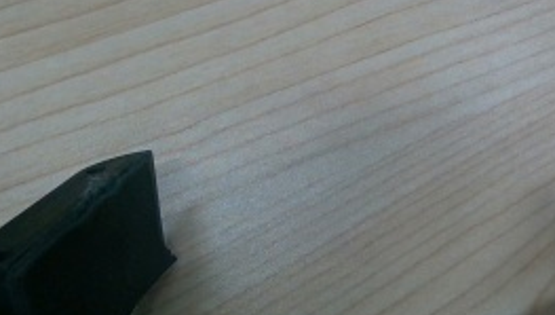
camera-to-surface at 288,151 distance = 4.2 in
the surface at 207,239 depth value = 4.0 in
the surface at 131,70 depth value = 4.8 in
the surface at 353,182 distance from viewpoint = 4.0 in
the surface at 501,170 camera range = 3.9 in
